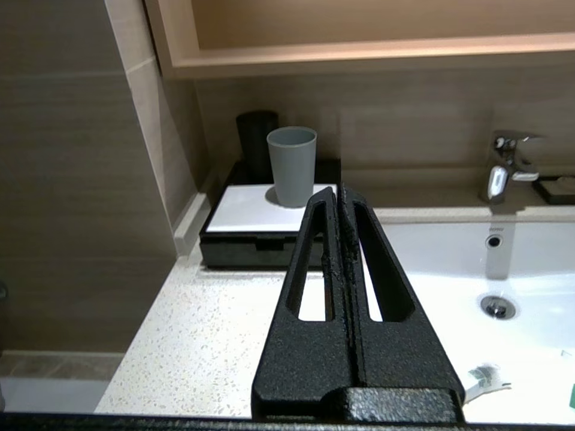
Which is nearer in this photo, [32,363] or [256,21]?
[256,21]

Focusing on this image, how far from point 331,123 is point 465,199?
0.963 ft

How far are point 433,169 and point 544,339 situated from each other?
357 mm

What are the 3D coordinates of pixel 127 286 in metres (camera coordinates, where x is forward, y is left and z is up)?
(0.709, 0.284, -0.127)

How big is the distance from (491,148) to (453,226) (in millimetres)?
153

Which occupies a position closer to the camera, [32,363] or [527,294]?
[527,294]

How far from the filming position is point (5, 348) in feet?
2.865

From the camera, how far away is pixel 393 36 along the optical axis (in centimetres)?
64.0

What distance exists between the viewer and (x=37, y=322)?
806 mm

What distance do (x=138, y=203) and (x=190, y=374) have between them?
0.889ft

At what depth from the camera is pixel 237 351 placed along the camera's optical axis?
48.7 cm

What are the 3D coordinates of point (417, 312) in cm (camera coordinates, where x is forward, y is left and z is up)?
(8.2, -2.8, -2.1)

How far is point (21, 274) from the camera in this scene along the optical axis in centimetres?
72.8

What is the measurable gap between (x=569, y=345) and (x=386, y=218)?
0.355 meters

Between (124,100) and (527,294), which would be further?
(527,294)

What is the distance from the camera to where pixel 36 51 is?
0.492m

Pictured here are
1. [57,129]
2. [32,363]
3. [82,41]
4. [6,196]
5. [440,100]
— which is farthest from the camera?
[32,363]

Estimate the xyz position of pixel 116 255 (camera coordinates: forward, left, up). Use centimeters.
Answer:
(67.0, 28.7, -6.8)

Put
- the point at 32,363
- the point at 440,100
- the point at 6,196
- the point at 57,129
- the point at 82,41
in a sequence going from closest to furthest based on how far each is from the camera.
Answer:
the point at 82,41
the point at 57,129
the point at 6,196
the point at 440,100
the point at 32,363

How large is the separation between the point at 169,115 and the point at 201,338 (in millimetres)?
343

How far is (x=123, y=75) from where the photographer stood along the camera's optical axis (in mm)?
495

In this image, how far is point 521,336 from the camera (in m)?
0.630

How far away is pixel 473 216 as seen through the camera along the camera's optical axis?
0.690m
